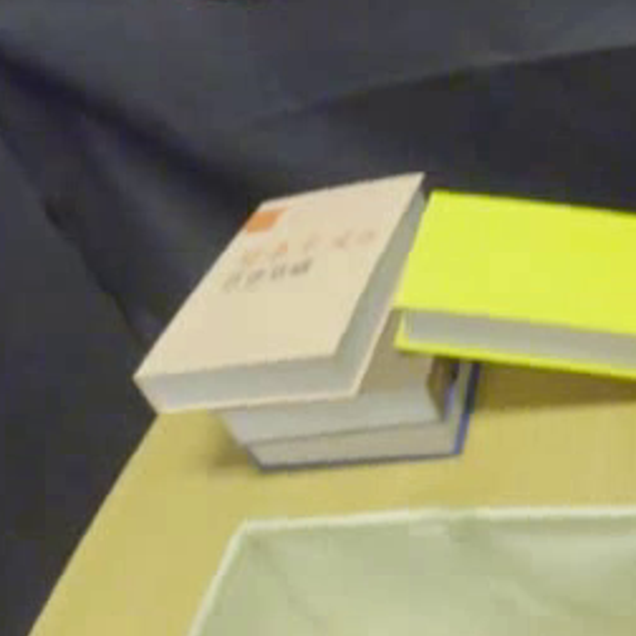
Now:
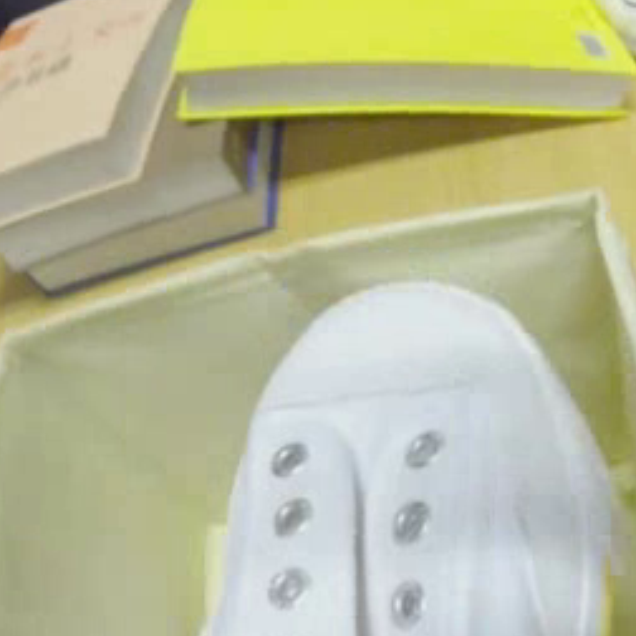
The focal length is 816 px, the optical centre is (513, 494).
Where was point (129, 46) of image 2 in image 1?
[361, 264]
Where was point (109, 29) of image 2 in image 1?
[346, 241]
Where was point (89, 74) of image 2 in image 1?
[325, 285]
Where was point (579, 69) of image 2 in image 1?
out of view
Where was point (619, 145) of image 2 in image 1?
out of view
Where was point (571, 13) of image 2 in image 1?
out of view
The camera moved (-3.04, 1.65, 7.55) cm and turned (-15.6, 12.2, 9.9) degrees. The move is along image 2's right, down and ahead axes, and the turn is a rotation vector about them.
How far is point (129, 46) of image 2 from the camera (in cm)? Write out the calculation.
Same point in image 1: (361, 264)
Lens distortion: too large to triangulate
Depth by eye ≈ 35.8 cm
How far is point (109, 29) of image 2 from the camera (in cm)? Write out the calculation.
Same point in image 1: (346, 241)
Lens distortion: too large to triangulate
Depth by eye ≈ 37.7 cm
